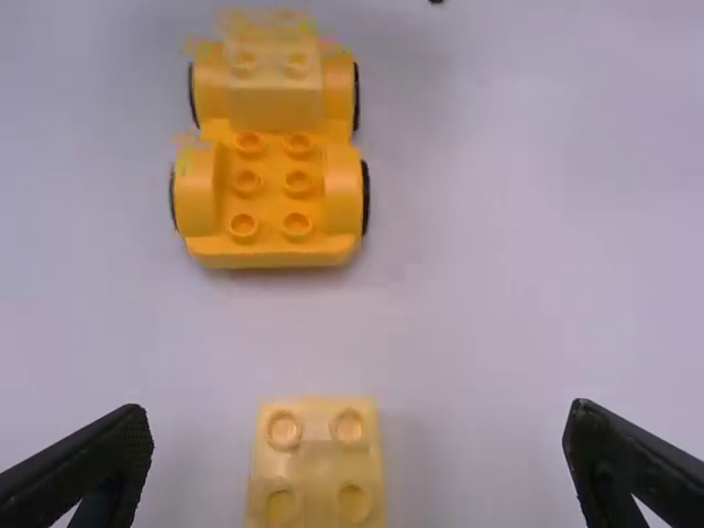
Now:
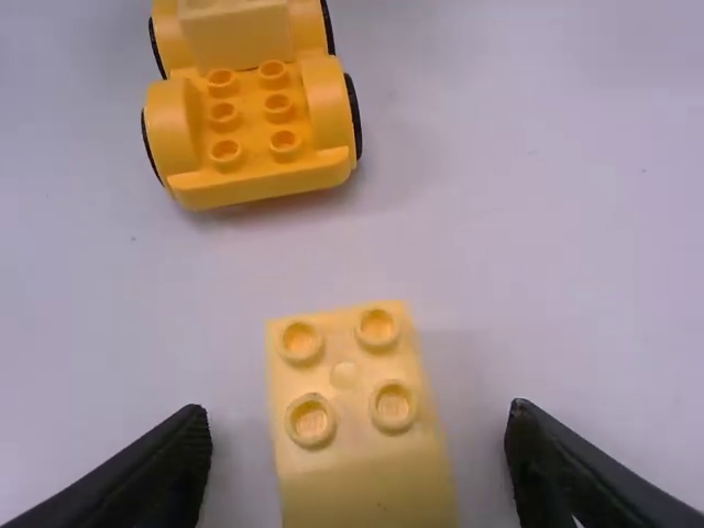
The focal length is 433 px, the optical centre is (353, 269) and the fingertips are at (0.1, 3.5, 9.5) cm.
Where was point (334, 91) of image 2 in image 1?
[350, 181]
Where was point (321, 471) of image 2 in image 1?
out of view
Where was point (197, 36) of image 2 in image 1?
[236, 103]
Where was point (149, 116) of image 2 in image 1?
[178, 177]
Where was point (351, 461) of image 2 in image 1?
out of view
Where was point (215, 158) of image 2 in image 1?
[232, 231]
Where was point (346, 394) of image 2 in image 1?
[314, 484]
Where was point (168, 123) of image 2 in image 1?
[196, 188]
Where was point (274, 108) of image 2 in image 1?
[293, 185]
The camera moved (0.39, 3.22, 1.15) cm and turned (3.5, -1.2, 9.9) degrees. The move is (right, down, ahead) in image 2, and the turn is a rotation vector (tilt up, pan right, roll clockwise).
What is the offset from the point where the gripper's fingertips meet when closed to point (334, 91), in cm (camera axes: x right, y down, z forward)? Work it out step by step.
Match in image 1: (350, 181)
Lens distortion: small
With the camera's turn undone = (350, 181) rotated by (-3.5, 1.2, -9.9) degrees = (346, 209)
Parallax in y = 209 − 91 = 118 px
Pixels from centre = 209 − 269 = -60 px
Depth = (focal length × move down − pixels from centre × move ahead) ÷ parallax = (433 × 3.22 − (-60) × 1.15) ÷ 118 = (1394.26 − (-69)) ÷ 118 = 1463.26 ÷ 118 = 12.4 cm
Right of the camera = (x − centre x) × depth ÷ focal length = (334 − 353) × 12.4 ÷ 433 = -0.5 cm
Down from the camera = (y − centre y) × depth ÷ focal length = (91 − 269) × 12.4 ÷ 433 = -5.1 cm
From the fingertips = (right, down, depth) − fingertips = (-0.5, -5.1, 12.4) − (0.1, 3.5, 9.5) = (-0.6, -8.6, 2.9) cm
If I closed now, would that point be between the fingertips? no
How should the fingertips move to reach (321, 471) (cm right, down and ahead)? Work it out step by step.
Match in image 1: out of view, so can't triangulate
Depth ≈ 7.8 cm
Right of the camera = (x − centre x) × depth ÷ focal length = (321 − 353) × 7.8 ÷ 433 = -0.6 cm
Down from the camera = (y − centre y) × depth ÷ focal length = (471 − 269) × 7.8 ÷ 433 = 3.6 cm
From the fingertips = (right, down, depth) − fingertips = (-0.6, 3.6, 7.8) − (0.1, 3.5, 9.5) = (-0.7, 0.1, -1.7) cm
If I closed now, would that point be between the fingertips? yes
